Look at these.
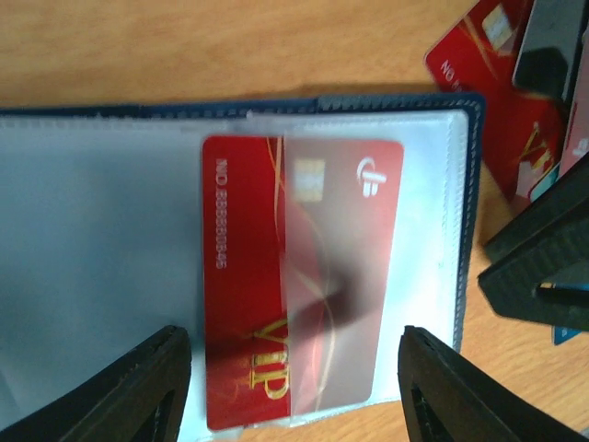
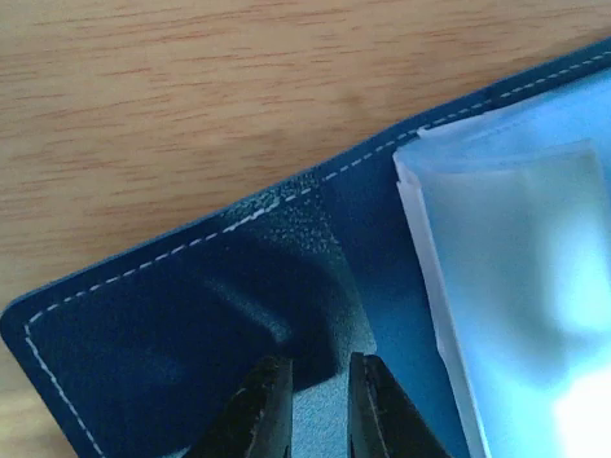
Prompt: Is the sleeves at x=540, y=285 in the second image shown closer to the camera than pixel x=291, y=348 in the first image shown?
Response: Yes

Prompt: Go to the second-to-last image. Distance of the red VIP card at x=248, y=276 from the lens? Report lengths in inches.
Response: 4.2

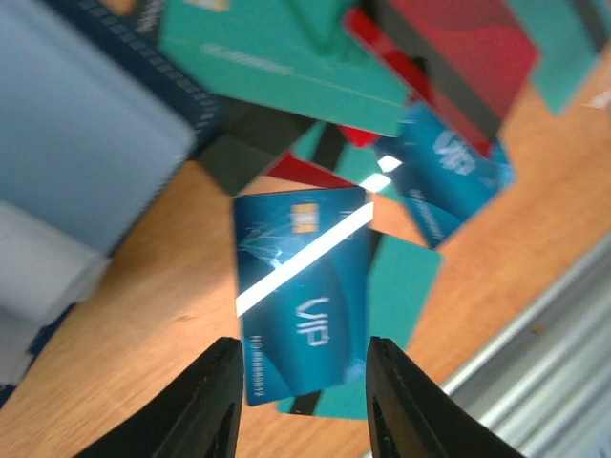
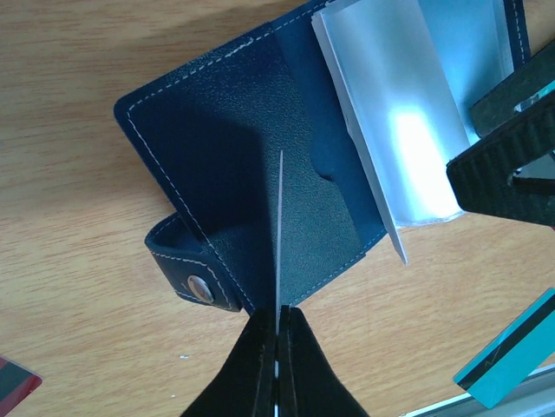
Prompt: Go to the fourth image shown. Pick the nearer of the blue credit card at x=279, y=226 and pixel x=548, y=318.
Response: blue credit card at x=279, y=226

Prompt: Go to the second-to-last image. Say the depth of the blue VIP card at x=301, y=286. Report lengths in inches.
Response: 5.7

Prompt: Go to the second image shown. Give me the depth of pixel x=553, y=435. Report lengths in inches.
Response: 3.7

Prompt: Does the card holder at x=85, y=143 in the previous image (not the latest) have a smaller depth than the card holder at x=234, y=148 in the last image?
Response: Yes

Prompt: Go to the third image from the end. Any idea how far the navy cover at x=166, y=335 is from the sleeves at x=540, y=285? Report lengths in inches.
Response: 2.7

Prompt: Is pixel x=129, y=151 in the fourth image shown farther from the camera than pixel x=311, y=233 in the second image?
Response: Yes

